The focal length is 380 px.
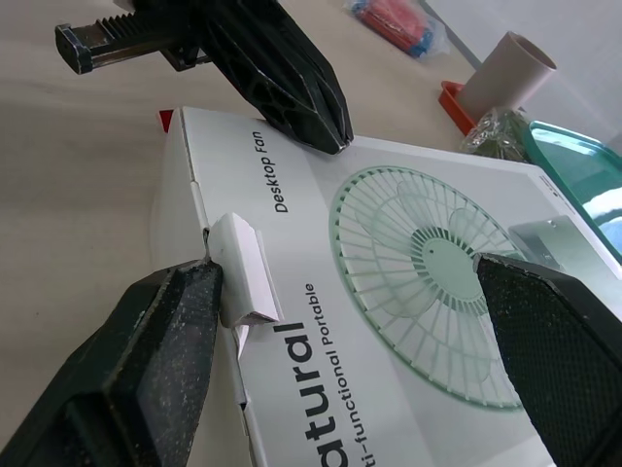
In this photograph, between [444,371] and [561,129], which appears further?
[561,129]

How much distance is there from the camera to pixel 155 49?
149 millimetres

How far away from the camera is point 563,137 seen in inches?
14.93

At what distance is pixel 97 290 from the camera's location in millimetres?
166

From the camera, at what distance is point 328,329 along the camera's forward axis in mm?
113

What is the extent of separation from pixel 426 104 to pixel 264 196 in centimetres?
38.3

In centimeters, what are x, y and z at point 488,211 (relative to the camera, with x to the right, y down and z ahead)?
(9.0, -1.2, 19.2)

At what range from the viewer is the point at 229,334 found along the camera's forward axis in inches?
3.83

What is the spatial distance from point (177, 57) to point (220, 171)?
69mm

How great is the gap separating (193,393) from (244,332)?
2.5cm

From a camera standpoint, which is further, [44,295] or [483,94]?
[483,94]

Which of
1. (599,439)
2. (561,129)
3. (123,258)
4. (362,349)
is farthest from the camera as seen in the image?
(561,129)

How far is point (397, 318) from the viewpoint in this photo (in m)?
0.127

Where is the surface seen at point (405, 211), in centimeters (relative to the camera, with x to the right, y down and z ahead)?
(4.1, -1.0, 16.3)

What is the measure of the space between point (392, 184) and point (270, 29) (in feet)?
0.264

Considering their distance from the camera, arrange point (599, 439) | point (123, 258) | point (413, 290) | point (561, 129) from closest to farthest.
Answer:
1. point (599, 439)
2. point (413, 290)
3. point (123, 258)
4. point (561, 129)

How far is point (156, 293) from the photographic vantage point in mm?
70

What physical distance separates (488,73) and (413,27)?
0.505ft

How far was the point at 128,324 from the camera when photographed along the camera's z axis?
63 millimetres

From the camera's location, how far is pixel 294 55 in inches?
5.88

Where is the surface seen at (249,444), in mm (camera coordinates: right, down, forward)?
(-14, 48, 87)

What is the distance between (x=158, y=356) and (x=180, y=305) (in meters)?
0.012

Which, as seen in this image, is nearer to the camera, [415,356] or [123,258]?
[415,356]
